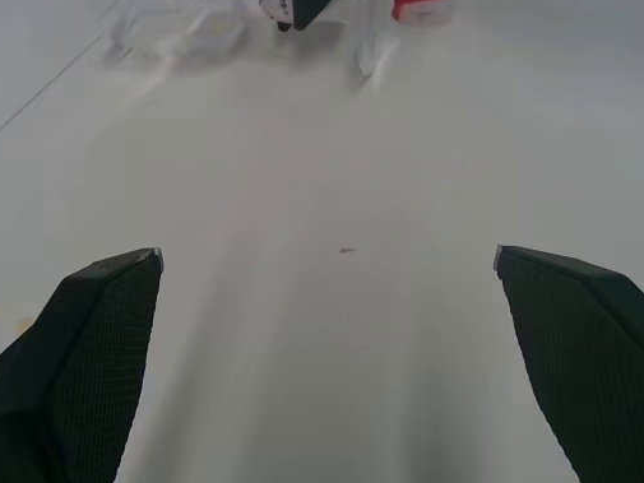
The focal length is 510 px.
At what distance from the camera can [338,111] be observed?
281 millimetres

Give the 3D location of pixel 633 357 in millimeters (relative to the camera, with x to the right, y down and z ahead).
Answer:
(40, 15, 68)

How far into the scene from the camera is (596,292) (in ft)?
0.249

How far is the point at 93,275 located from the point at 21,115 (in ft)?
0.932

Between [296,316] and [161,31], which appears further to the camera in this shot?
[161,31]

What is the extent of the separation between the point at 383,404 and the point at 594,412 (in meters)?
0.105

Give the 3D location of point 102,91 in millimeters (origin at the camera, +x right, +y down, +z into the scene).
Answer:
(-140, -96, 307)

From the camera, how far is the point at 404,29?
32.1 cm

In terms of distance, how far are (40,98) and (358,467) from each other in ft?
0.958

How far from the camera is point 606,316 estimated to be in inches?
2.86

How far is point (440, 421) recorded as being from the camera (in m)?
0.169

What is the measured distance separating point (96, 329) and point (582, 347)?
0.071m

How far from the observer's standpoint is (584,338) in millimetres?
77

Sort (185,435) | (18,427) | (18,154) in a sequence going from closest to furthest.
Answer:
(18,427), (185,435), (18,154)

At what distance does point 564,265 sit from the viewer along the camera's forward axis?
0.085 metres

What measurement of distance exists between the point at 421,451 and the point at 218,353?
0.259 feet

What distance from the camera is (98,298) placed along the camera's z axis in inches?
2.79

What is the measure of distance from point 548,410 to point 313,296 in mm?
124

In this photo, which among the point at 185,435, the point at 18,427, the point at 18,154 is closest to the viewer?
the point at 18,427

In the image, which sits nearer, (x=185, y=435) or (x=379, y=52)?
(x=185, y=435)

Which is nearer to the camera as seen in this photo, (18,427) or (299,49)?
(18,427)

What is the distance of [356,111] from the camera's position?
28.0 cm

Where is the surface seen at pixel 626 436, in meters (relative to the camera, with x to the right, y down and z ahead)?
(0.040, 0.026, 0.069)
